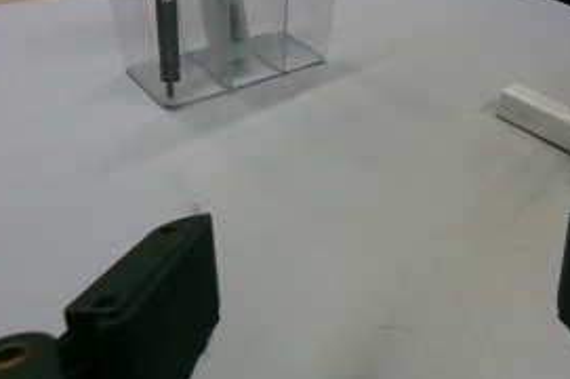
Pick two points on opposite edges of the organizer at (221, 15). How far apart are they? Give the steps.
True span ≈ 13.2 cm
Opposite edges: (118, 30), (329, 30)
Apparent span = 329 − 118 = 211 px
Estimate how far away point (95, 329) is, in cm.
6.3
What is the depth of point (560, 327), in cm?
19.4
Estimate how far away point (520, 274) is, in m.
0.213
